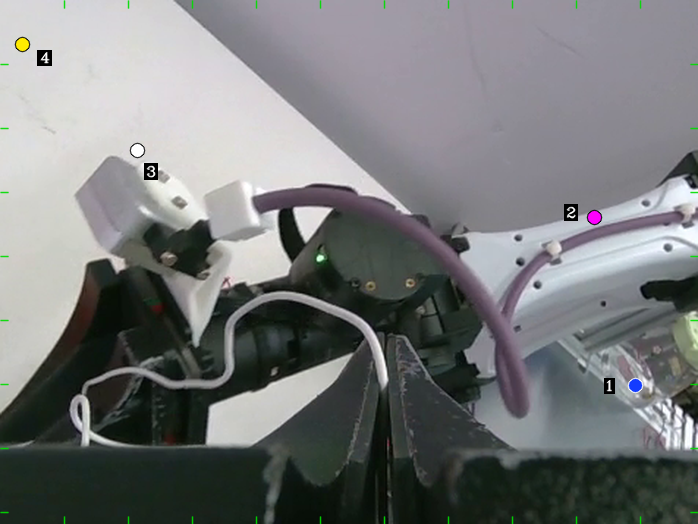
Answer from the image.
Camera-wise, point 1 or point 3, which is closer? Point 3
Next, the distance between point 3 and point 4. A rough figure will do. 16 cm
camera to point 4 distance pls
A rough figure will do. 67 cm
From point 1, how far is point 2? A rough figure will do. 63 cm
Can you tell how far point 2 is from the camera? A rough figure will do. 38 cm
